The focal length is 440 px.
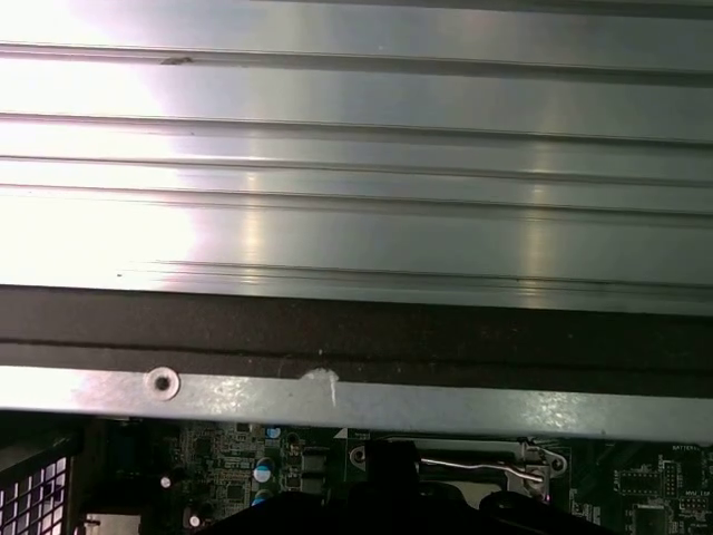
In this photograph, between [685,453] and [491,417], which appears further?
[685,453]

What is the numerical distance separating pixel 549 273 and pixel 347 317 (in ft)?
0.702

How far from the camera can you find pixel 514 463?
8.07 inches

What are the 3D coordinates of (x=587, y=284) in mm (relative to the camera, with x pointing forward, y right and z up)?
(245, 130, -6)

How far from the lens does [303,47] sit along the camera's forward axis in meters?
0.241

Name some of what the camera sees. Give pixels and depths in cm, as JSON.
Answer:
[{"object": "lever", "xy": [470, 467], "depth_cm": 20.5}]

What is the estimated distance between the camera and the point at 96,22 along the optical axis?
0.242 meters

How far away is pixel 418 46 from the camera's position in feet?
0.791

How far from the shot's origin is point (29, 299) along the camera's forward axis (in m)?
0.064

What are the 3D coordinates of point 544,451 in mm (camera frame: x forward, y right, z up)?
(208, 90, -84)

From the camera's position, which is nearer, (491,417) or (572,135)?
(491,417)

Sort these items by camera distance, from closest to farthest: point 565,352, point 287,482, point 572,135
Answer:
point 565,352 < point 287,482 < point 572,135

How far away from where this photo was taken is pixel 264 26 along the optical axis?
0.790 feet

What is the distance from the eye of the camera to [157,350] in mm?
64

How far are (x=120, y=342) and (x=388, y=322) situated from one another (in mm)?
39

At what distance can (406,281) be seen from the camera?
0.827 feet

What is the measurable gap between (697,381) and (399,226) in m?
0.190

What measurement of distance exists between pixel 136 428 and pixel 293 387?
181mm
